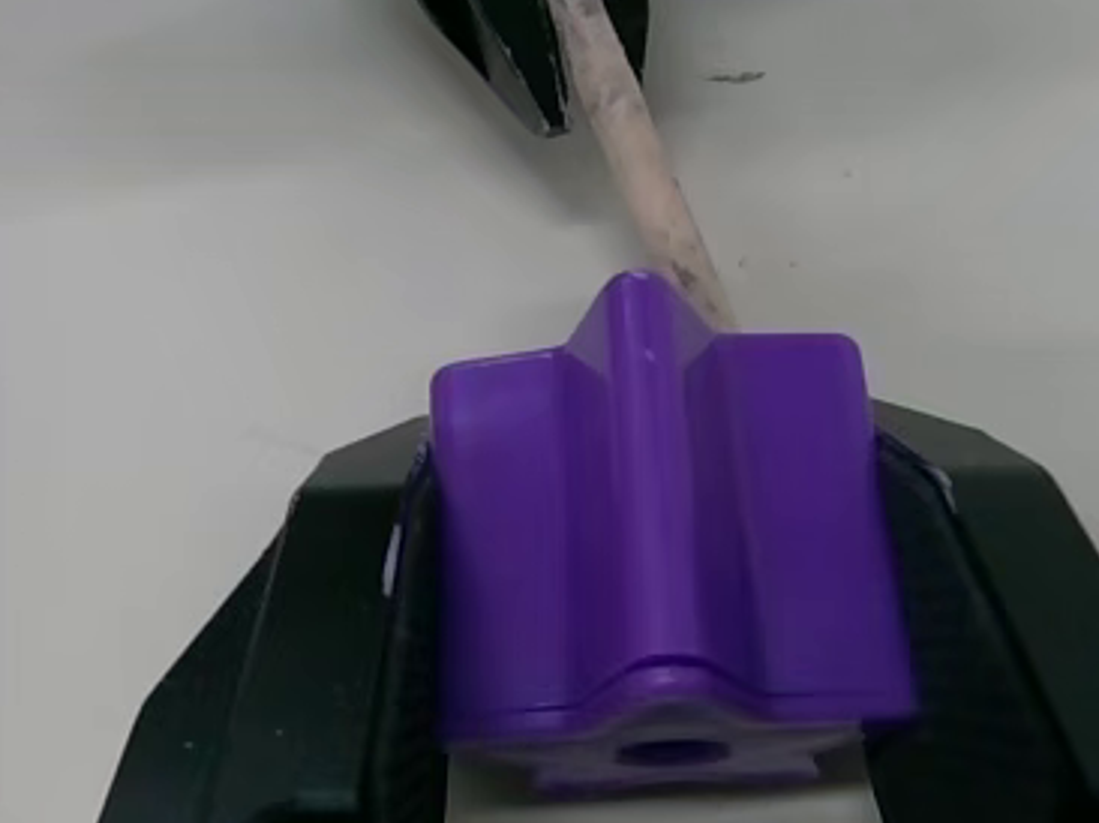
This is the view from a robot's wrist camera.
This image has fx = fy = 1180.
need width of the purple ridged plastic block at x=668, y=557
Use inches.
around 1 inch
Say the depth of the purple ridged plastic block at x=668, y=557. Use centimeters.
around 7 centimeters
